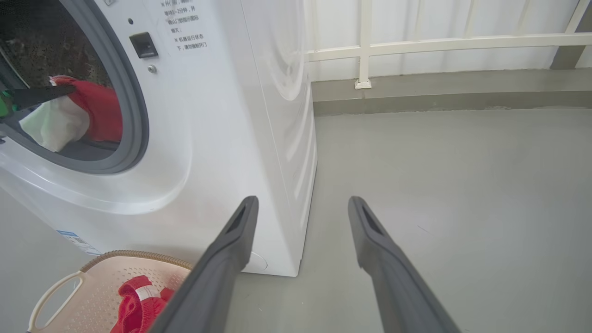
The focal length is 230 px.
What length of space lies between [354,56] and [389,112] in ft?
0.983

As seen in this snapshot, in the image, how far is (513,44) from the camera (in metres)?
0.858

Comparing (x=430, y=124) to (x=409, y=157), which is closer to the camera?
(x=409, y=157)

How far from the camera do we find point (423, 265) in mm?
491

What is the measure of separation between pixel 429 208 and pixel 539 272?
0.246 metres

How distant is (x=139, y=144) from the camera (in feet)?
1.026

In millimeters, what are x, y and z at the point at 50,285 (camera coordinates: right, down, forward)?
(-667, 272, 590)

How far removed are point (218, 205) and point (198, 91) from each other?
0.579ft

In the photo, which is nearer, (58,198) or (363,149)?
(58,198)

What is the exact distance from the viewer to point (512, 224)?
1.729 ft

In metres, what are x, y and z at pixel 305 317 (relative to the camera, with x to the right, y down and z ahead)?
(0.021, 0.263, 0.450)

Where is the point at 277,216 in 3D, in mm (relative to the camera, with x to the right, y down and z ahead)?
(-26, 47, 347)

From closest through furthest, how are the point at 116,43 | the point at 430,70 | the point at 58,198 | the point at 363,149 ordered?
1. the point at 116,43
2. the point at 58,198
3. the point at 363,149
4. the point at 430,70

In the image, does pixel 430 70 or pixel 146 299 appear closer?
pixel 146 299

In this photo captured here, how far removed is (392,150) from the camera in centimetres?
81.4

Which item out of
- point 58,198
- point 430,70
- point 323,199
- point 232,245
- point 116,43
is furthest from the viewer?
point 430,70

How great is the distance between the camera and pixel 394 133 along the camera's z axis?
0.890 metres

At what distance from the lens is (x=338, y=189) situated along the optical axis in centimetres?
70.1

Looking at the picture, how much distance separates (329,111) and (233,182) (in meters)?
0.869

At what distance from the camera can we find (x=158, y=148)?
316 mm

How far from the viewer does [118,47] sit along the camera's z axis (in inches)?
9.03

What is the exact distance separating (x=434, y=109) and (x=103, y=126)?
112.2cm

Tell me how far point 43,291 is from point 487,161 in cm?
134.0
